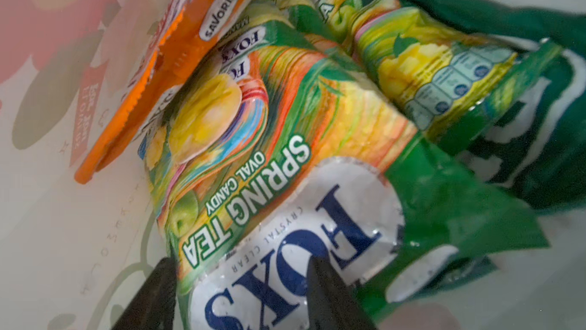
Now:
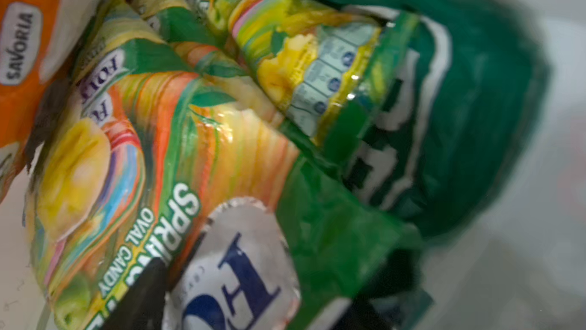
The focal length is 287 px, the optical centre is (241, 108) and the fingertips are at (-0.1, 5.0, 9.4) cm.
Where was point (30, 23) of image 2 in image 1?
out of view
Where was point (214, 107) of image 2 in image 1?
[341, 82]
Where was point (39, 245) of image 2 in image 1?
[164, 165]
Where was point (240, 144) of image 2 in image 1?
[356, 115]
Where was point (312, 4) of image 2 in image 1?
[437, 23]
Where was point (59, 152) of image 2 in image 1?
[196, 96]
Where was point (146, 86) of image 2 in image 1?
[282, 55]
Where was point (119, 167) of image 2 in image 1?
[245, 115]
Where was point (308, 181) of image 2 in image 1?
[424, 154]
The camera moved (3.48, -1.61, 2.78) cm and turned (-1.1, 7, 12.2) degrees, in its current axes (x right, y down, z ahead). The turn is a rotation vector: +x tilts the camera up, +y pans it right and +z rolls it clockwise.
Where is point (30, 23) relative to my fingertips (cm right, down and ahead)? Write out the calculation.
Same point in image 1: out of view, so can't triangulate
Depth ≈ 8.5 cm
Right of the camera = (x - centre x) · depth / focal length = (30 - 241) · 8.5 / 287 = -6.2 cm
Down from the camera = (y - centre y) · depth / focal length = (23 - 108) · 8.5 / 287 = -2.5 cm
From the fingertips = (right, down, depth) - fingertips = (-6.2, -2.5, 8.5) - (-0.1, 5.0, 9.4) = (-6.1, -7.5, -0.9) cm
Is that point where the fingertips would close? no
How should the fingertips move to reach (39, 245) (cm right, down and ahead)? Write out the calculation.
Same point in image 1: (164, 165)
Lens distortion: small
Without the rotation = (164, 165) rotated by (1.1, -7, -12.2) degrees = (140, 181)
Shift in x = 140 - 39 = 101 px
Pixels from centre = 140 - 241 = -101 px
Depth = (focal length · move right - pixels from centre · move ahead) / shift = (287 · 3.48 - (-101) · 2.78) / 101 = (998.76 - (-280.78)) / 101 = 1279.54 / 101 = 12.7 cm
Right of the camera ≈ -8.9 cm
Down from the camera ≈ 5.6 cm
From the fingertips = (right, down, depth) - fingertips = (-8.9, 5.6, 12.7) - (-0.1, 5.0, 9.4) = (-8.8, 0.6, 3.3) cm
Is that point where the fingertips would close? no
